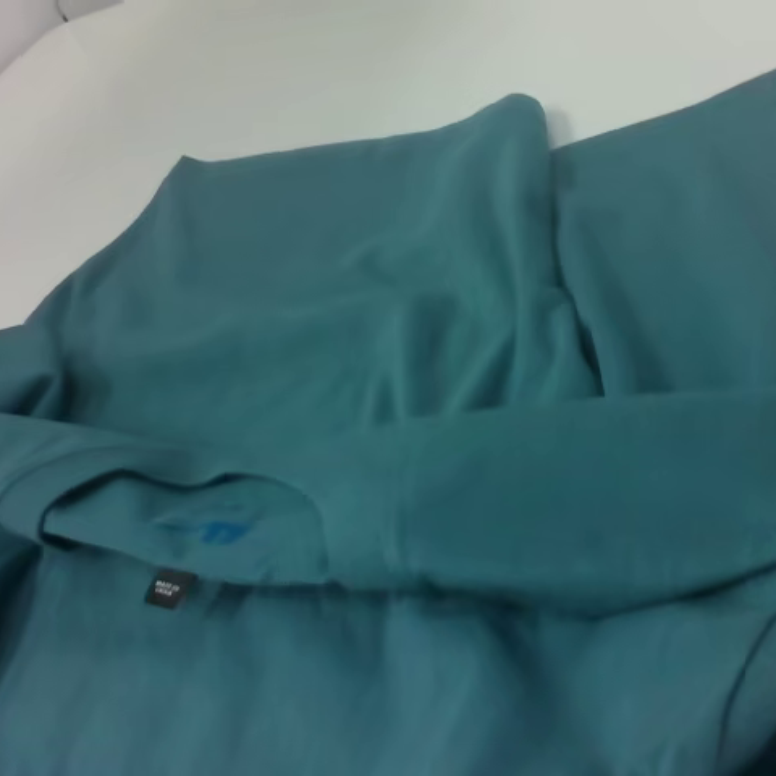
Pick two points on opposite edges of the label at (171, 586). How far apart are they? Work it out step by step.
Actual size ≈ 1.5 cm
Edge pixels: (166, 608), (175, 571)
Size in pixels = sqrt((175 - 166)^2 + (608 - 571)^2) = 38 px
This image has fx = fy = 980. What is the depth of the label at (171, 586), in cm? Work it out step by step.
Depth = focal length * actual size / size in pixels = 980 * 1.5 / 38 = 38.7 cm
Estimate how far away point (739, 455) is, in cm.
31.1
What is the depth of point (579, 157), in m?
0.49
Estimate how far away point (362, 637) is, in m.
0.32
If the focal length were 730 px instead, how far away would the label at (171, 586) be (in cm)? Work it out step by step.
Depth = focal length * actual size / size in pixels = 730 * 1.5 / 38 = 28.8 cm
